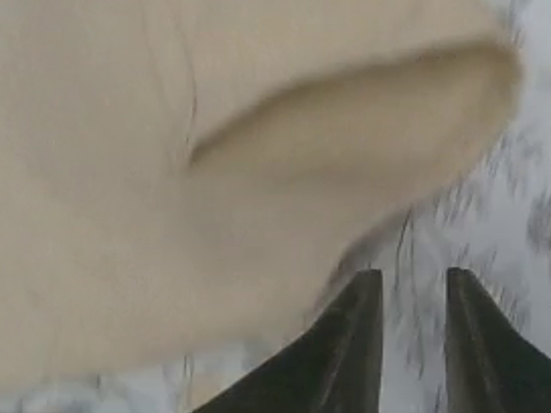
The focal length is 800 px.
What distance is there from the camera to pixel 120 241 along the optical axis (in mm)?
238

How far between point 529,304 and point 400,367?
42 mm

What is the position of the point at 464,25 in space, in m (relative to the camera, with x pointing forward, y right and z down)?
(0.241, 0.059, -0.056)

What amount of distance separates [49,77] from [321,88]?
10.1cm

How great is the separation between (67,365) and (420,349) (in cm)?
9.9

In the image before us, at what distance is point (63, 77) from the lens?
293mm

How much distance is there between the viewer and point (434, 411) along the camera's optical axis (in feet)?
0.729

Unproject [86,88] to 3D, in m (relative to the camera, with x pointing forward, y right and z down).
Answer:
(0.289, -0.064, -0.041)

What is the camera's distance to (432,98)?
0.792 ft

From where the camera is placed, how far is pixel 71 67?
293 mm

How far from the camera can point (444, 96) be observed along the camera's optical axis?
240 mm

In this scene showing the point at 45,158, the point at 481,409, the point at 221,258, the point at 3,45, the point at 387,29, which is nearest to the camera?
the point at 481,409

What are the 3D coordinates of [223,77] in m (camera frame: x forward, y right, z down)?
(0.270, -0.016, -0.043)

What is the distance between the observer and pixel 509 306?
0.220 meters

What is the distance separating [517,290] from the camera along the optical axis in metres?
0.220

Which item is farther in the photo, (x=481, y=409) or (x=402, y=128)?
(x=402, y=128)

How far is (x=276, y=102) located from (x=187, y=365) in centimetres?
8.7

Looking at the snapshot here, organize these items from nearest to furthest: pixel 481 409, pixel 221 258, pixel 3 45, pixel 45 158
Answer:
pixel 481 409
pixel 221 258
pixel 45 158
pixel 3 45

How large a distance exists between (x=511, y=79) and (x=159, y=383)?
14.3cm

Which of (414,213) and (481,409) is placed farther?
(414,213)

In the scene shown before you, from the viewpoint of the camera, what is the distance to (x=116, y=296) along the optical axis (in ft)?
0.747

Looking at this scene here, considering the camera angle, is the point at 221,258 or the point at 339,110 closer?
the point at 221,258

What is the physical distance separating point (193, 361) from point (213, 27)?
111mm
